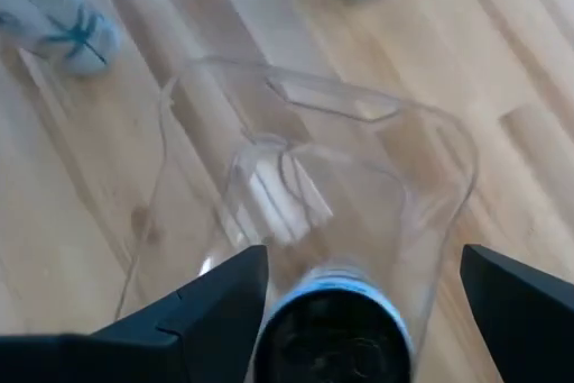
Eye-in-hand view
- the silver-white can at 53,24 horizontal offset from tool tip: 200 mm to the left
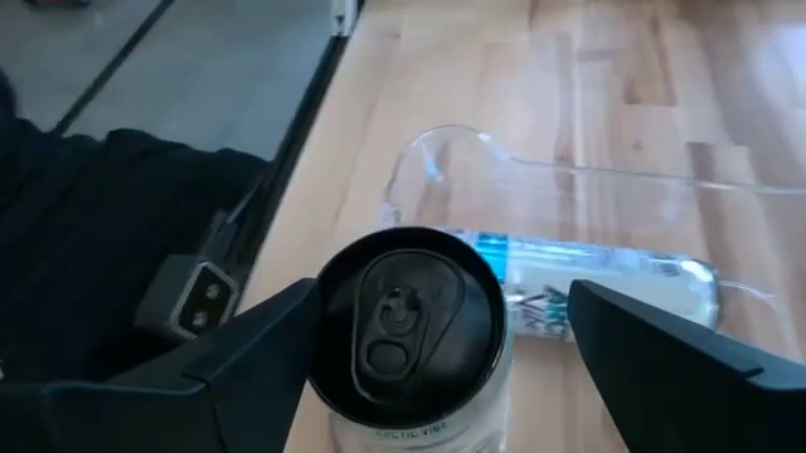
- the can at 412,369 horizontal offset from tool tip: 10 mm to the left
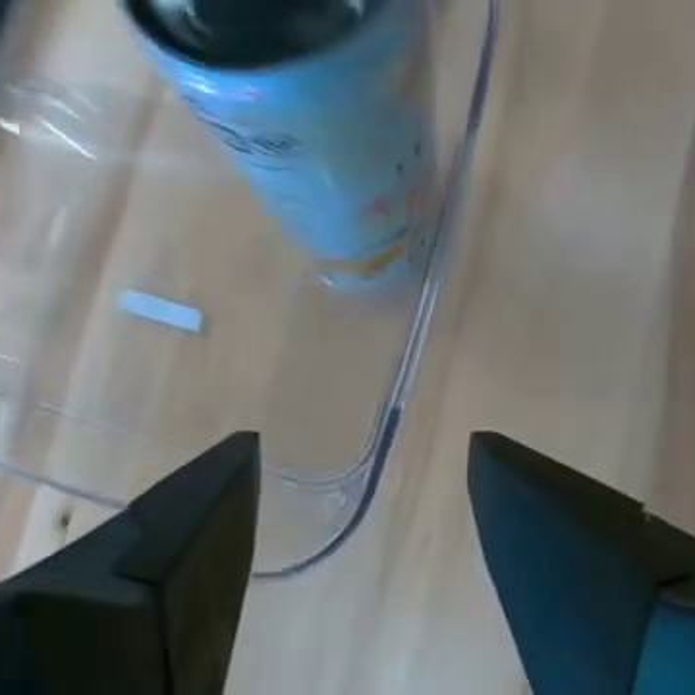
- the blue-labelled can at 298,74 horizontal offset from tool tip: 13 mm to the left
